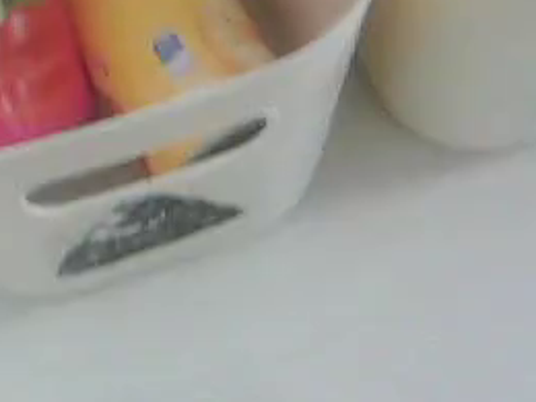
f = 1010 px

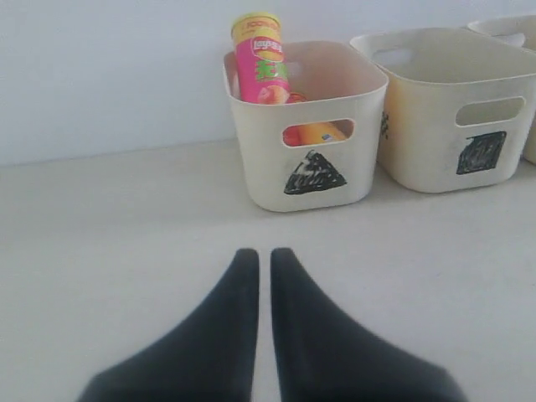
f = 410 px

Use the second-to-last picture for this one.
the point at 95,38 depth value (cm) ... 36
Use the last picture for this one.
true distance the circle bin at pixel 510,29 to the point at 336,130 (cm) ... 36
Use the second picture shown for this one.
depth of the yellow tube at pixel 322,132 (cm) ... 54
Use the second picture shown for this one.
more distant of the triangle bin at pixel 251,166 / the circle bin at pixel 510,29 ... circle bin
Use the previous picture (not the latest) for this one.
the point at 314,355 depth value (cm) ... 40
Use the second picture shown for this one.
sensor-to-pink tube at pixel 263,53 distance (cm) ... 54
